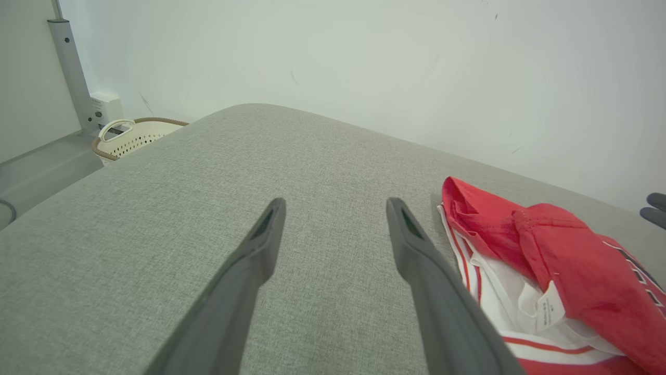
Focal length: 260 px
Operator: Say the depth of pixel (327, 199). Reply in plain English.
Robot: The estimated depth of pixel (327, 199) from the camera is 25.7 cm.
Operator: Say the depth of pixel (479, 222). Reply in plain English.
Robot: The estimated depth of pixel (479, 222) from the camera is 22.7 cm.
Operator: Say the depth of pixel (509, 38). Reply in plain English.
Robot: The estimated depth of pixel (509, 38) from the camera is 49.3 cm.
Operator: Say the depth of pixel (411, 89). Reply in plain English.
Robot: The estimated depth of pixel (411, 89) from the camera is 57.0 cm.
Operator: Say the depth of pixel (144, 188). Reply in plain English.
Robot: The estimated depth of pixel (144, 188) from the camera is 23.8 cm.
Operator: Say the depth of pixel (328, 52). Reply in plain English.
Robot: The estimated depth of pixel (328, 52) from the camera is 56.8 cm.
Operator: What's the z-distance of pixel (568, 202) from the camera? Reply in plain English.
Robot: In this image, the depth of pixel (568, 202) is roughly 37.8 cm.
